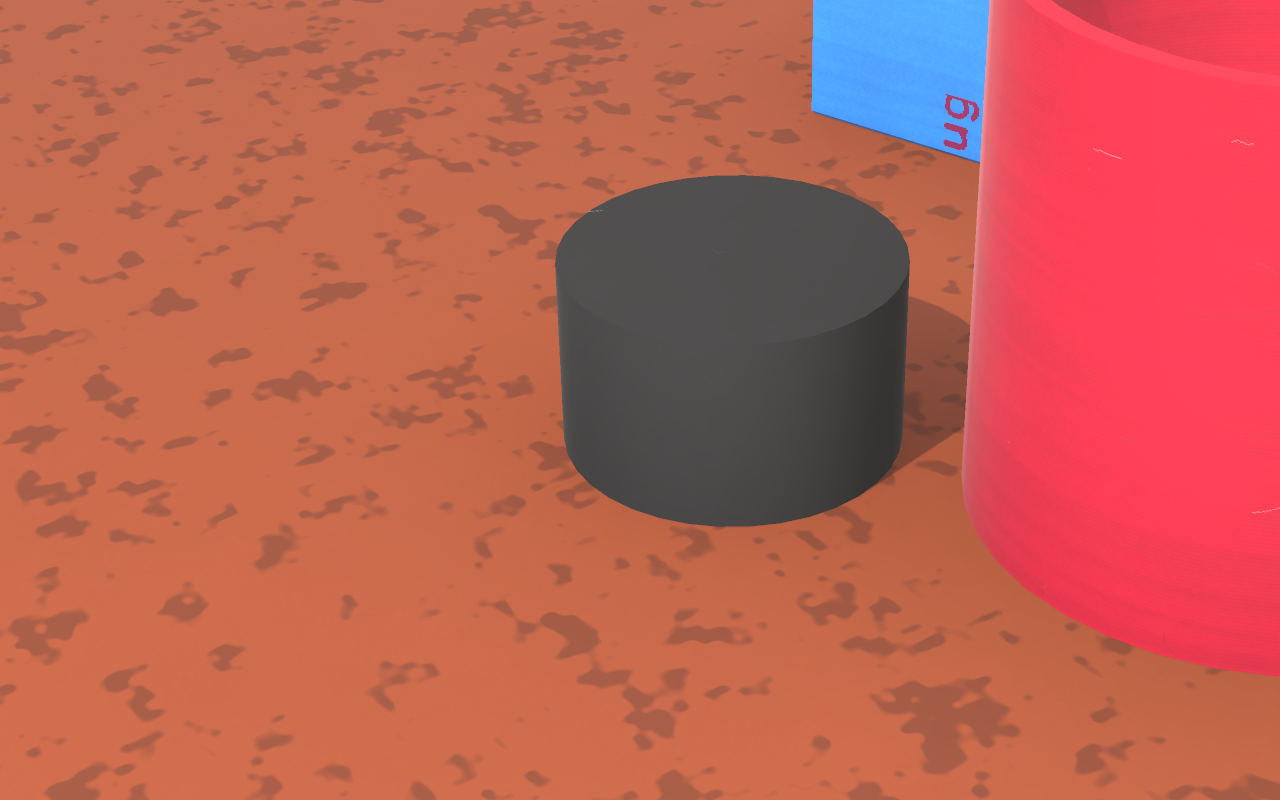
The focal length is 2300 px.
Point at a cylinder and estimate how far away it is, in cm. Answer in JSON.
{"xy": [732, 348], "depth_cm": 30.6}
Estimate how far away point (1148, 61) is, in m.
0.258
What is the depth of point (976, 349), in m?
0.310
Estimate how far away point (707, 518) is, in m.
0.322
